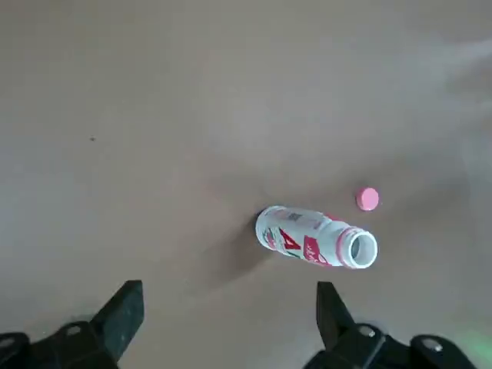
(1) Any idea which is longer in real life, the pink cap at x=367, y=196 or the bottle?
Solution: bottle
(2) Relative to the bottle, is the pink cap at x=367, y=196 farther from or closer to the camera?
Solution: farther
